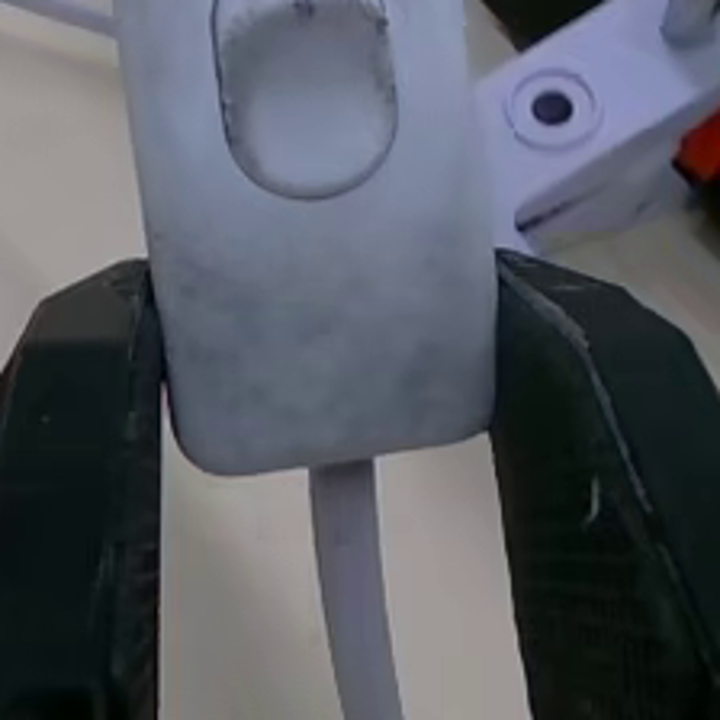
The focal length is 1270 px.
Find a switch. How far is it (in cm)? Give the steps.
Position in the image: (303, 33)
Endpoints: (220, 78), (390, 58)
Size in the image = √((390 - 220)² + (78 - 58)²) = 171 px
True size ≈ 1.1 cm
Distance = focal length · true size / size in the image = 1270 · 1.1 / 171 = 8.2 cm
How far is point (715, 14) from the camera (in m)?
0.242
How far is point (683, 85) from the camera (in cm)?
24.8
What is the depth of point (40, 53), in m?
0.259
